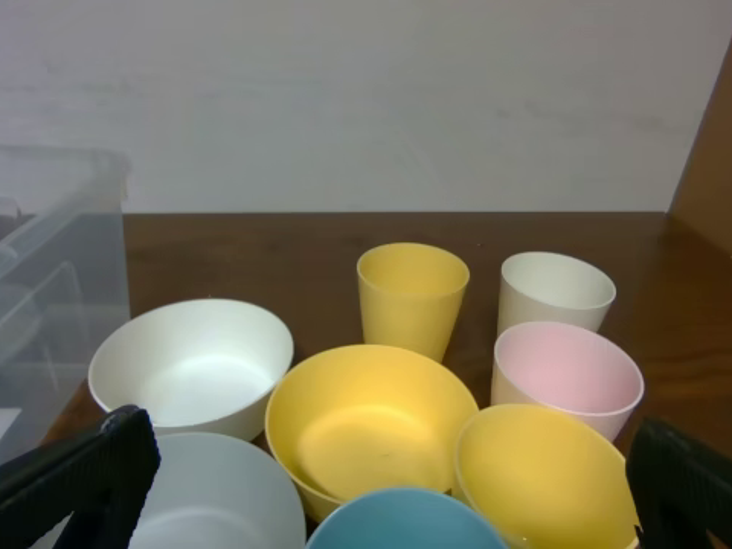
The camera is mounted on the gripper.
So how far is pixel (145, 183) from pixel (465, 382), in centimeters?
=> Somewhere around 44cm.
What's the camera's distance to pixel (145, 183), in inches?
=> Roughly 23in.
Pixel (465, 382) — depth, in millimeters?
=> It's 371mm away.
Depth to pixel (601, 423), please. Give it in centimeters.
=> The camera is 23cm from pixel (601, 423).
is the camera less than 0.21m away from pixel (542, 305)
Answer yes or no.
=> No
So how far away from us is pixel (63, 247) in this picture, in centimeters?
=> It's roughly 29cm from the lens.
